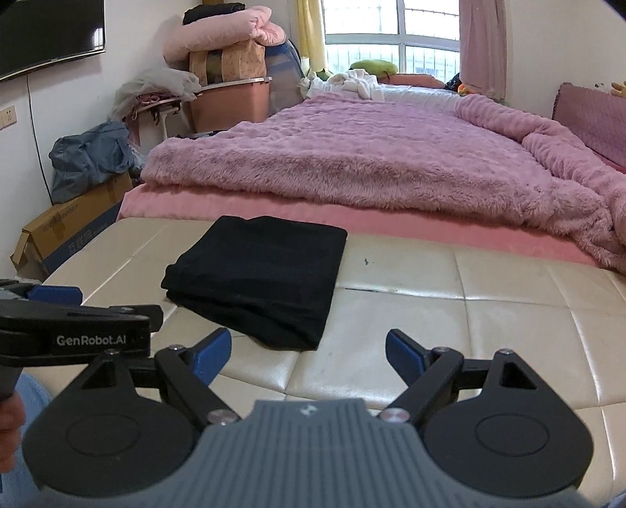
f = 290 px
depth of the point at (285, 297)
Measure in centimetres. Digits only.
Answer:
36.3
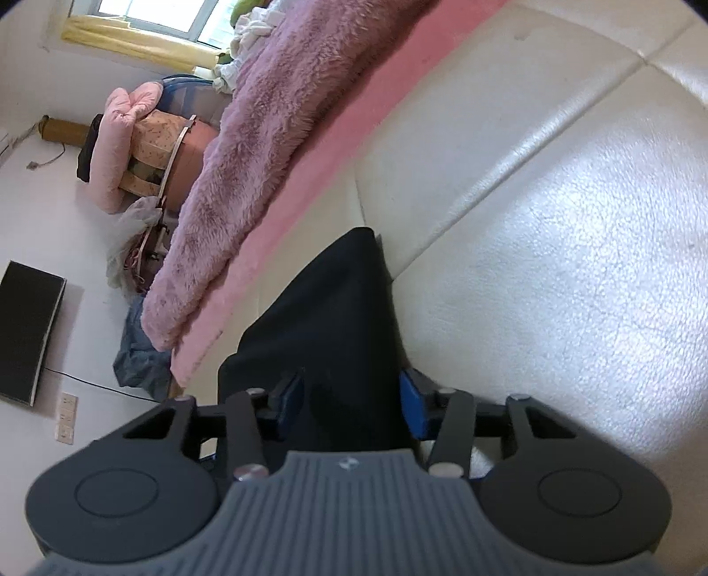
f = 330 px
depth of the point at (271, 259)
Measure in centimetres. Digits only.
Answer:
38.4
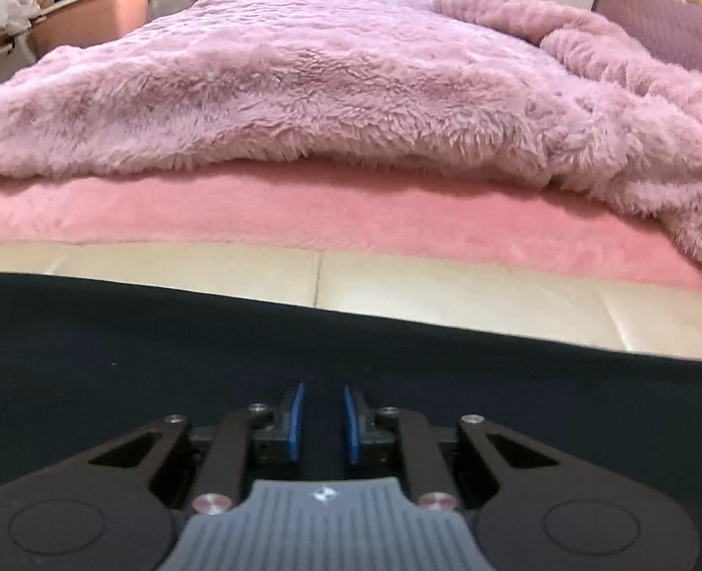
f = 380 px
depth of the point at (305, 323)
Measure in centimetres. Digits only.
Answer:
16.5
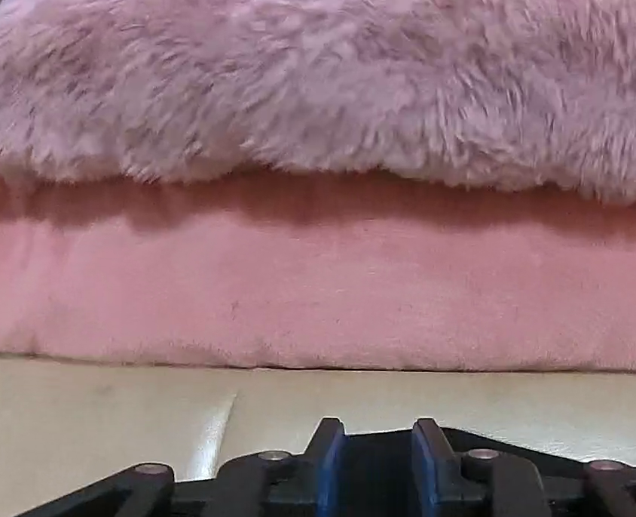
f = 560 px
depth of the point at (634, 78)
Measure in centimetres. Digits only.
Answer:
19.6
